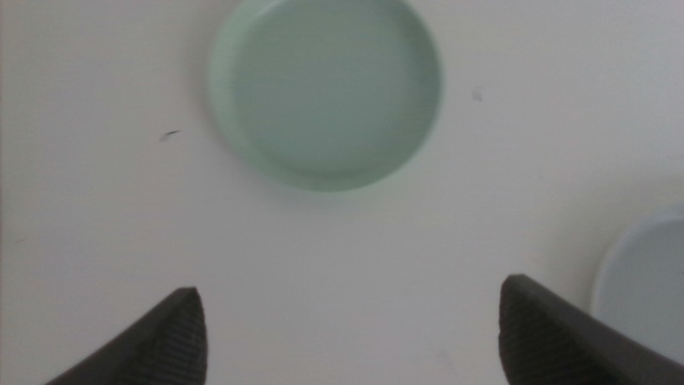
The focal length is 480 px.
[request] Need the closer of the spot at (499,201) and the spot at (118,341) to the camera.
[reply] The spot at (118,341), it seems.
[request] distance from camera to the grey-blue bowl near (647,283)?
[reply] About 14.0 inches from the camera.
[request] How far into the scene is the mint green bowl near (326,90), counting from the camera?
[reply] About 16.0 inches.
